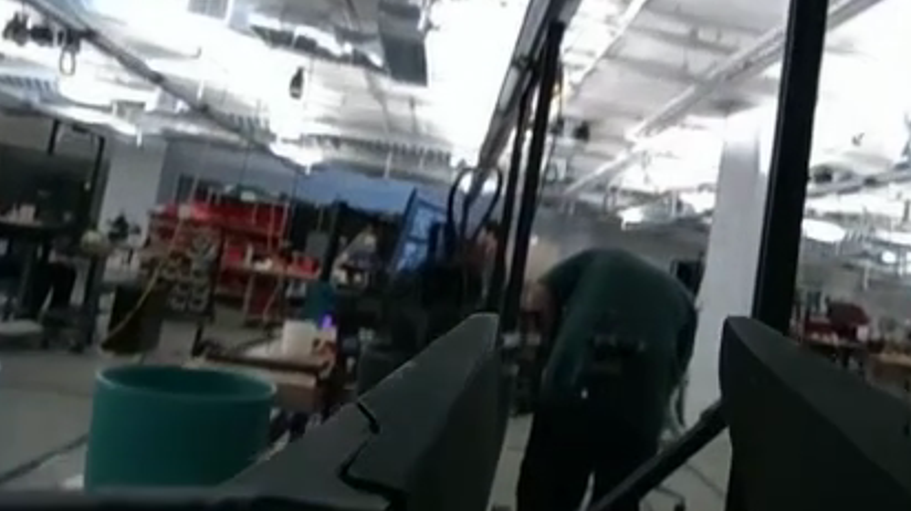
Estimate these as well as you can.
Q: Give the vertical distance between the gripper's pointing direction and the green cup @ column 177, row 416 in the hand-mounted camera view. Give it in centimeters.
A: Down: 12.2 cm.
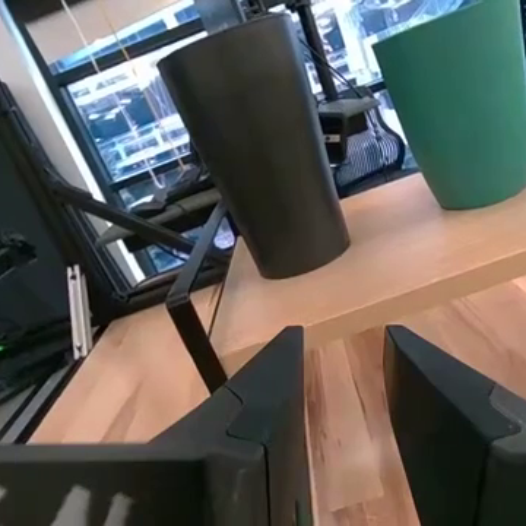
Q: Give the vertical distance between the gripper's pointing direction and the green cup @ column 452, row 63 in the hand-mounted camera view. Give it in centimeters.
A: Up: 6.7 cm.
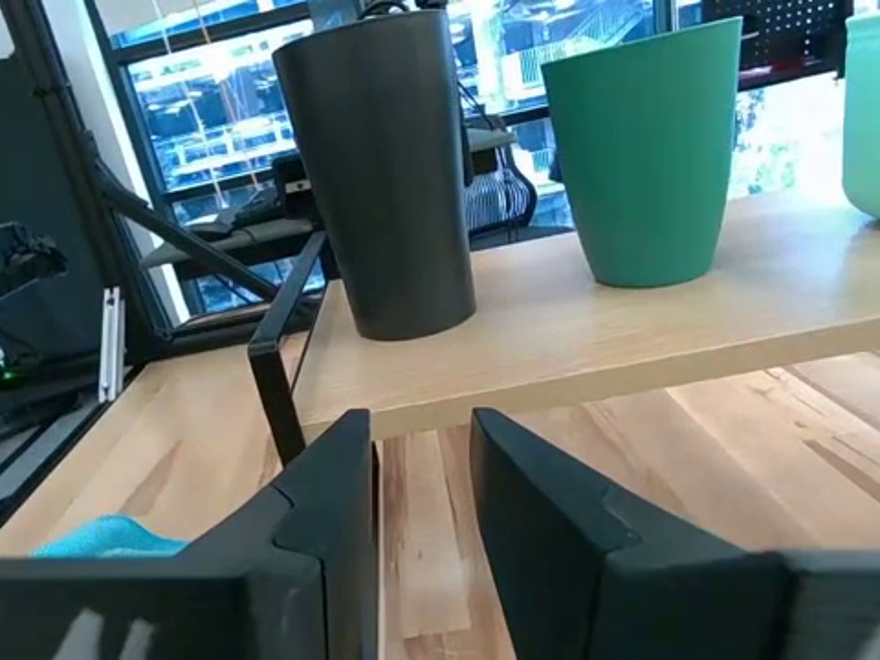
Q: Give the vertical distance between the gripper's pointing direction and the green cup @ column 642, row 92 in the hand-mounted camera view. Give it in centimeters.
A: Up: 6.2 cm.
